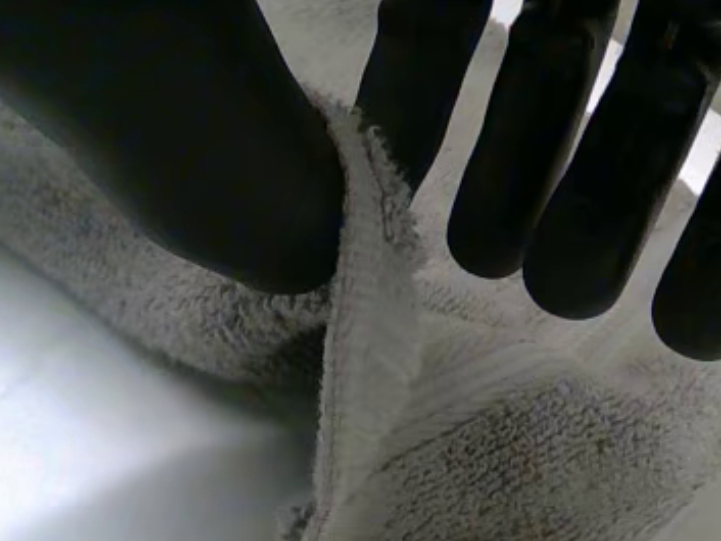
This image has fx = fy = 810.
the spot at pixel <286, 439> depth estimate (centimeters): 18.9
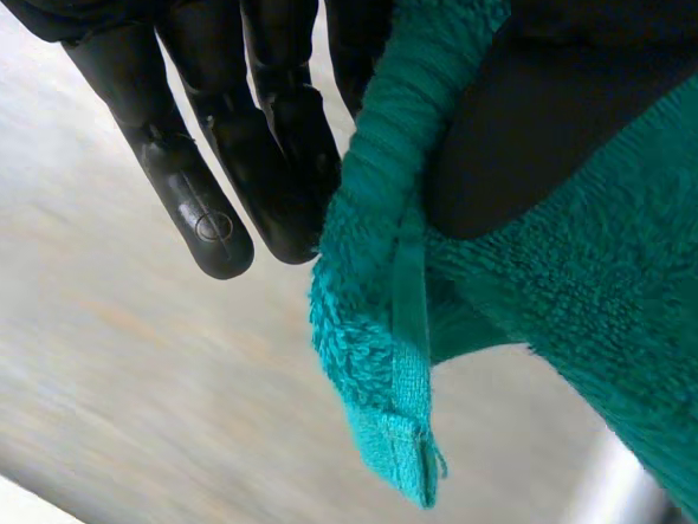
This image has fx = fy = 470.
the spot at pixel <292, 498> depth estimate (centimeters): 54.5
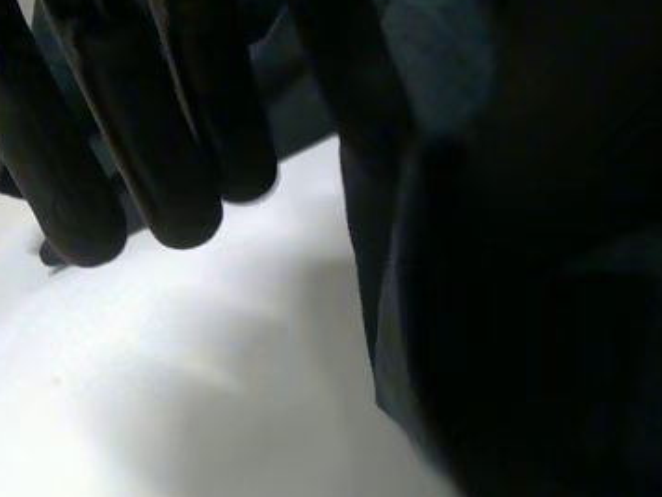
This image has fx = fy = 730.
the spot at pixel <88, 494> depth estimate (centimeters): 17.4
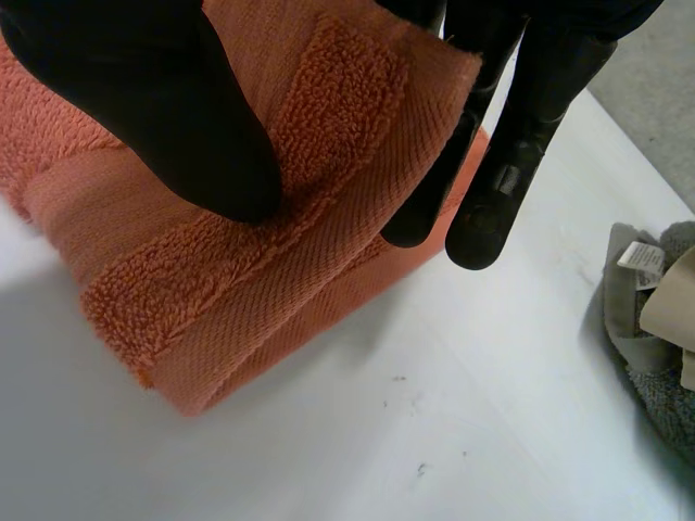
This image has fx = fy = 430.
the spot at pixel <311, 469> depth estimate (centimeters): 13.8
